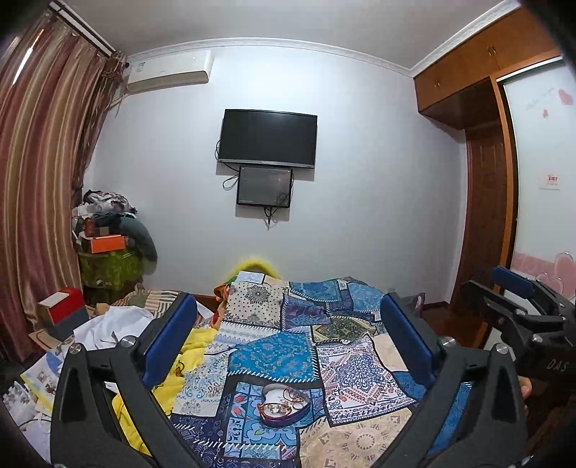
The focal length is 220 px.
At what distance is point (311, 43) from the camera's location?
1.492 m

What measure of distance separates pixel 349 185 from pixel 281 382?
156.9 cm

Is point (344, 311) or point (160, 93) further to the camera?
point (160, 93)

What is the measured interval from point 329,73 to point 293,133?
74.4 cm

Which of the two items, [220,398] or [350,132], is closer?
[220,398]

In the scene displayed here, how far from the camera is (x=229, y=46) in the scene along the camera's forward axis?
4.788 ft

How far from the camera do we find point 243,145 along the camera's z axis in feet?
5.055

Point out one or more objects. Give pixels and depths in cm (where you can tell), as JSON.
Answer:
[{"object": "cluttered stand", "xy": [108, 245], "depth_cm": 113.4}, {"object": "patchwork bedspread", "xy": [281, 356], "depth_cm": 50.9}, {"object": "yellow blanket", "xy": [187, 356], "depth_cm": 51.6}, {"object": "heart-shaped purple jewelry box", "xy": [283, 404], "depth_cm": 32.8}, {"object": "wardrobe", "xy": [486, 173]}, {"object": "TV", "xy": [268, 139], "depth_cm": 155.3}]

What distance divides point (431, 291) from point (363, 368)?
2076 millimetres

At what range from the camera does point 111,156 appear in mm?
1477

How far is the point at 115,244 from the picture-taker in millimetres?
1179

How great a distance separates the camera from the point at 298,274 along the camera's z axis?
1.777 meters

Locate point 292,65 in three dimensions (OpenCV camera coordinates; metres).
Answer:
(0.029, -1.468, 1.548)

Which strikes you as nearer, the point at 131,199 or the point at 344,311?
the point at 344,311

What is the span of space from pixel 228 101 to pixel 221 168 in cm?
58.3

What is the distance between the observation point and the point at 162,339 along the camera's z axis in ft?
0.261

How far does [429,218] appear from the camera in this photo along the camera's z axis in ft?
6.018

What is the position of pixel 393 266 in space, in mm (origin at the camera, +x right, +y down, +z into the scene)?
(957, 312, 1855)
